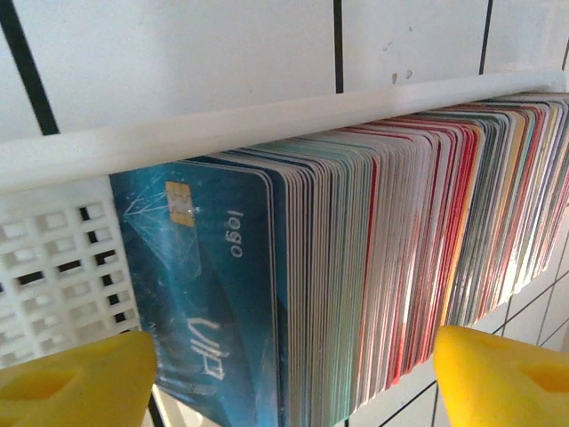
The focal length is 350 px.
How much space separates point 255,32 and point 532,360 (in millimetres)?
114

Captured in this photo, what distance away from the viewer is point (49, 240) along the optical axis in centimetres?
9.6

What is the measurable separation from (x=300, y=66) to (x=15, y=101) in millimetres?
86

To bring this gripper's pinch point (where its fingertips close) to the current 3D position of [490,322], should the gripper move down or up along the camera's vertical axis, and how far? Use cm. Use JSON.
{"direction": "down", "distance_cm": 5.9}

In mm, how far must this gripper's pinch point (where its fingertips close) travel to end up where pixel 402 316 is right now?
37

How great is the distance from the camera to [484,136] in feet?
0.329

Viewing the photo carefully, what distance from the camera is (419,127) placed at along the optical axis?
3.84 inches

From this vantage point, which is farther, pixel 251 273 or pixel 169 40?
pixel 169 40

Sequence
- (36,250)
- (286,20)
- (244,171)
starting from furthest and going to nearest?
(286,20)
(36,250)
(244,171)

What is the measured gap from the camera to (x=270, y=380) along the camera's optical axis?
0.088 m

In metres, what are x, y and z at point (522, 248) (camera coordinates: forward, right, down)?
(0.145, 0.099, 0.013)

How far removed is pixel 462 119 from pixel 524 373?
0.071 m

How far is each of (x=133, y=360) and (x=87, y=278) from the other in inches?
1.40

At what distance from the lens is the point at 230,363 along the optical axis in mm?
92

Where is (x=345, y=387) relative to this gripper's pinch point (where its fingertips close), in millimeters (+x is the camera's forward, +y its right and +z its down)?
(9, 16, 15)

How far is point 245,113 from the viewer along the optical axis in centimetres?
7.5

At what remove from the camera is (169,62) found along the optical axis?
101mm

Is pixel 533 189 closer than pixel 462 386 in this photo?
No

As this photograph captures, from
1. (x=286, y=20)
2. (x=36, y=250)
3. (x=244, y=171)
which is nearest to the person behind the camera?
(x=244, y=171)

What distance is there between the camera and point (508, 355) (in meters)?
0.071

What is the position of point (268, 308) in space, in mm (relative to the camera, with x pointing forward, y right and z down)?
(79, -3, 21)

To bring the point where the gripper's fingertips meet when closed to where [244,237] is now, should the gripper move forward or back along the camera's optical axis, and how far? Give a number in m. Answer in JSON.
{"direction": "back", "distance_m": 0.018}

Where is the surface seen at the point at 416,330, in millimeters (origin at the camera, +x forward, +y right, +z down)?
(116, 44, 38)

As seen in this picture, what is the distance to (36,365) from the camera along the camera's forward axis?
72mm

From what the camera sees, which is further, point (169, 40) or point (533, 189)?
point (533, 189)

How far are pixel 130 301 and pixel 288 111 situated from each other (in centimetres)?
8.0

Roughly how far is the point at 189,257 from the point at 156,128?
0.112 feet
